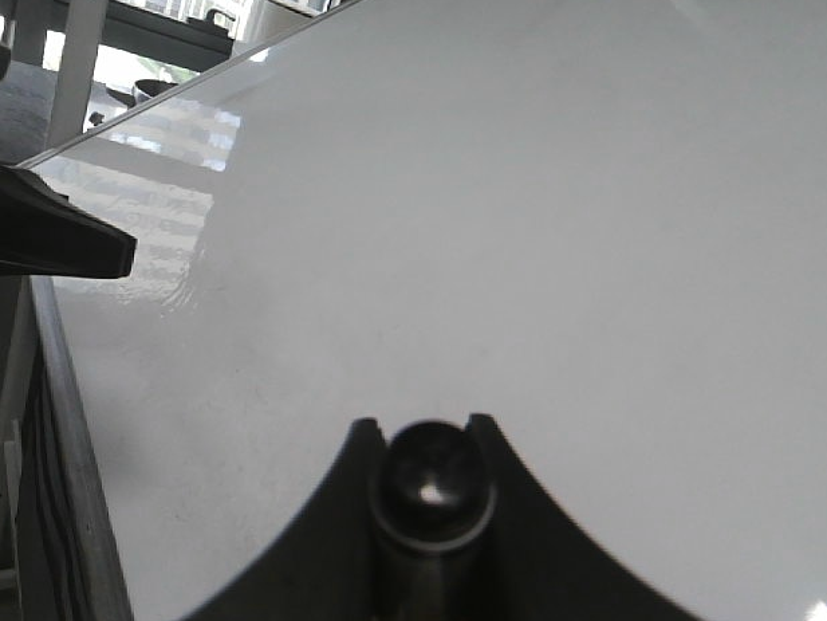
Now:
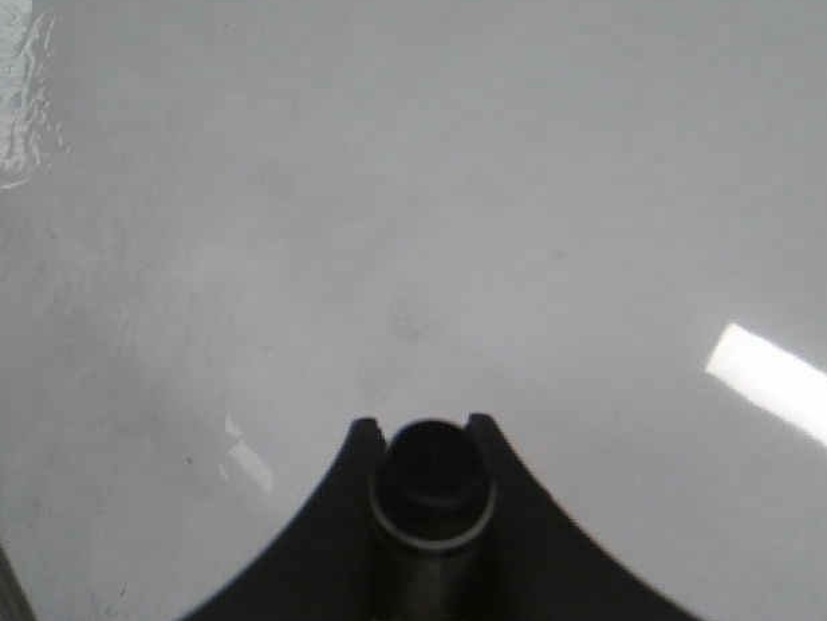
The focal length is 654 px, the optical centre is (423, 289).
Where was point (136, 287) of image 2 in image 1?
hidden
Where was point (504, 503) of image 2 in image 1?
on the gripper
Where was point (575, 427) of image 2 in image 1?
out of view
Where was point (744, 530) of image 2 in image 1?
out of view
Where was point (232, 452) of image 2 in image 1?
out of view
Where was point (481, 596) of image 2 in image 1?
on the gripper
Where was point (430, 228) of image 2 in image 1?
hidden
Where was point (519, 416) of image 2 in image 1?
out of view
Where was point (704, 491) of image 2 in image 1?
out of view
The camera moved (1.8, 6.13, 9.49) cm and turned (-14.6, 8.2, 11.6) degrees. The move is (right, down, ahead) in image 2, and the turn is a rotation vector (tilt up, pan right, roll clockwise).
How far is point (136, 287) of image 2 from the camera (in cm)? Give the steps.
Same point in image 1: hidden, so can't triangulate
Estimated depth ≈ 26.8 cm
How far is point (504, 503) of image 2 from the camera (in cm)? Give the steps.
Same point in image 1: it moves with the camera, so can't triangulate
Estimated depth ≈ 8.4 cm
